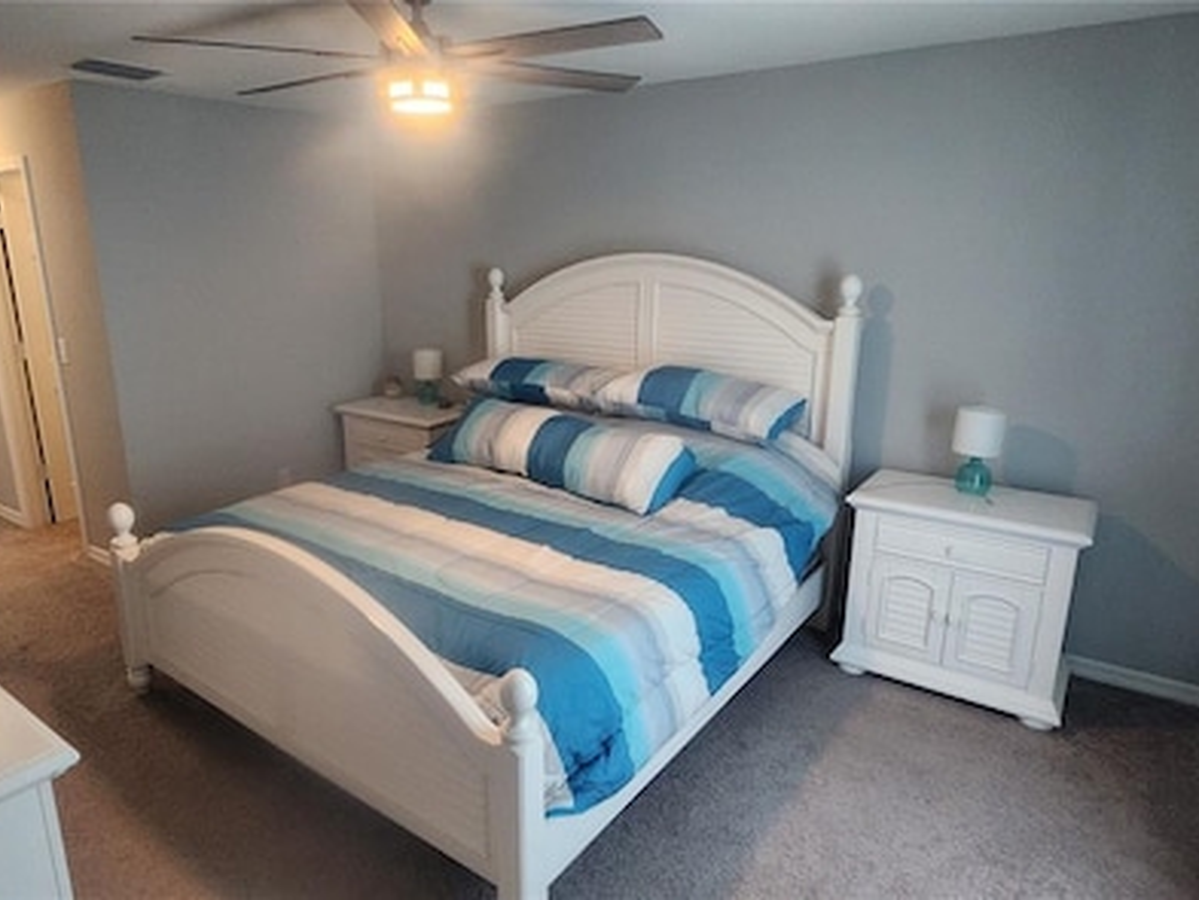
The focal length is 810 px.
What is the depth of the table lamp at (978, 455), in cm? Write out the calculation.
Edges: (983, 406), (972, 496)
Real span ≈ 29.3 cm
Span in the image = sqrt((983 - 972)^2 + (496 - 406)^2) = 91 px
Distance from the camera = focal length * real span / span in the image = 810 * 29.3 / 91 = 260.8 cm
